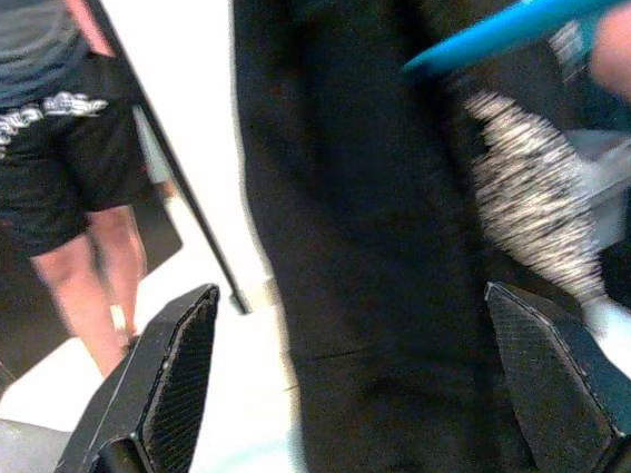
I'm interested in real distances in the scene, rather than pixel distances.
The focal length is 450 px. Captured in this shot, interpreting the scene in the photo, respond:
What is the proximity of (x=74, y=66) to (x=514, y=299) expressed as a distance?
109.6 cm

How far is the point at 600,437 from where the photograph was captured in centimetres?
6.9

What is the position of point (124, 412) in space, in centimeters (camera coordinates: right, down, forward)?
(-3.0, 2.8, 7.0)

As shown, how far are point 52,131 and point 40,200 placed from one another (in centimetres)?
15.2

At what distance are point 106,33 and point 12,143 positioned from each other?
309 millimetres

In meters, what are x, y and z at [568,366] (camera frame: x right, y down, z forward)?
(0.044, 0.023, 0.078)

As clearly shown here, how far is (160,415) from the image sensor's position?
0.07 metres

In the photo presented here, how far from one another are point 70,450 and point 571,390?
0.08 m

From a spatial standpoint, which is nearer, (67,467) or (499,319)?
(67,467)

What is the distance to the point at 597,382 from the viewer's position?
73 millimetres

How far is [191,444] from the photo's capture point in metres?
0.09

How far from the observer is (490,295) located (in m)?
0.11

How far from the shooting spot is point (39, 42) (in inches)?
35.84

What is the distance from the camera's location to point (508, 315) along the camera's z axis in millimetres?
101

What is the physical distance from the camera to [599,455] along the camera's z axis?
69 mm

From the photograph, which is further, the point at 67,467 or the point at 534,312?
the point at 534,312

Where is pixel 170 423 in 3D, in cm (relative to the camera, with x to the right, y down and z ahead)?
(-2.5, 3.2, 7.6)

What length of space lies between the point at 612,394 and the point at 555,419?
0.01 meters

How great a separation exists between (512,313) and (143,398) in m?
0.08

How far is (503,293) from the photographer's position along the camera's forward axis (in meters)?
0.10
